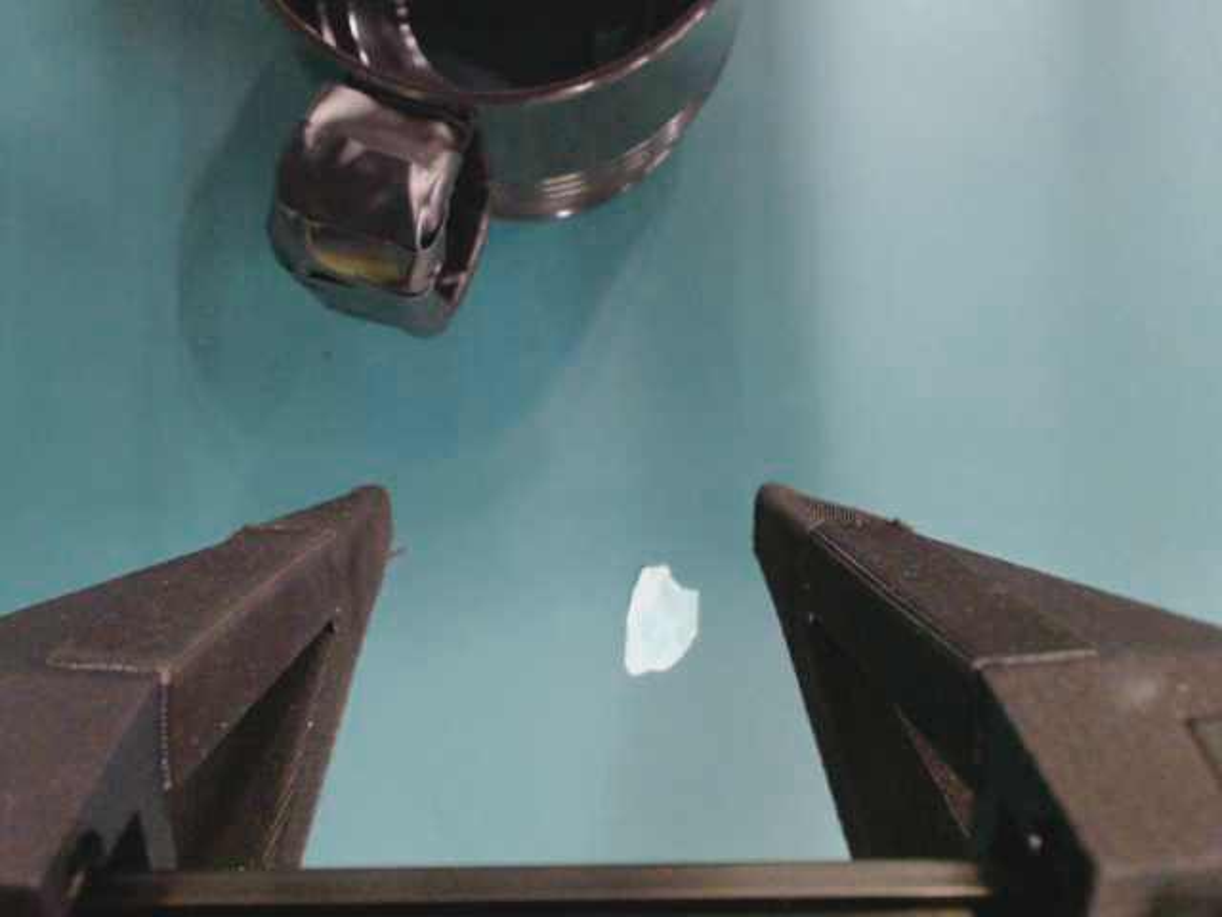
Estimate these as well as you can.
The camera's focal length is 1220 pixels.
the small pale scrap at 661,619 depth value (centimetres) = 20.3
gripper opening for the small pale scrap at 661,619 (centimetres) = 1.2
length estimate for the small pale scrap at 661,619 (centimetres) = 1.8
